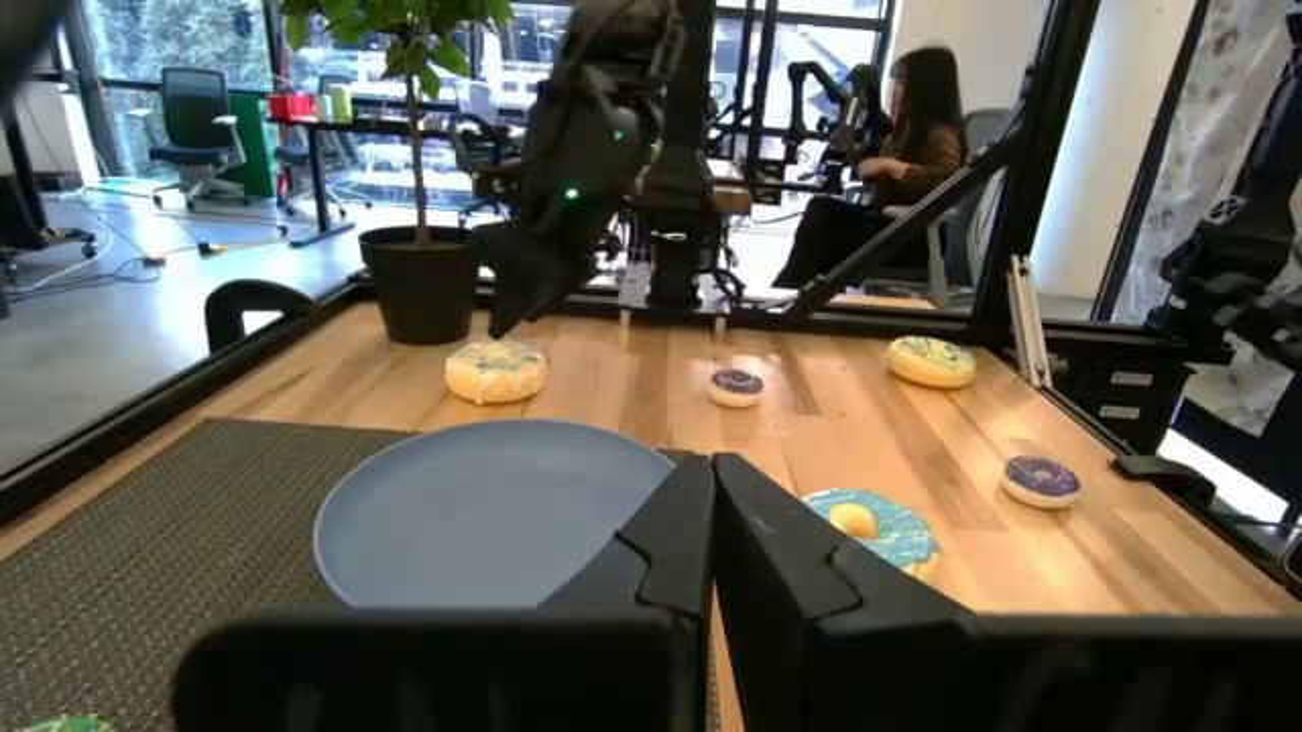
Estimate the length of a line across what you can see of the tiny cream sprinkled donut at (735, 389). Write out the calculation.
Actual span ≈ 4.4 cm
Edges: (711, 384), (761, 392)
Apparent span = sqrt((761 - 711)^2 + (392 - 384)^2) = 51 px
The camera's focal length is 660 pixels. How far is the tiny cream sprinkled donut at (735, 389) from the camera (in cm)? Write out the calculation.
Depth = focal length * actual span / apparent span = 660 * 4.4 / 51 = 56.9 cm
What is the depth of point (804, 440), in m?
0.512
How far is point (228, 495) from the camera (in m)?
0.390
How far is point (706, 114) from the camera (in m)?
0.665
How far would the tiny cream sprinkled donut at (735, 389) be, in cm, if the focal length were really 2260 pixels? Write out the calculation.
Depth = focal length * actual span / apparent span = 2260 * 4.4 / 51 = 195.0 cm
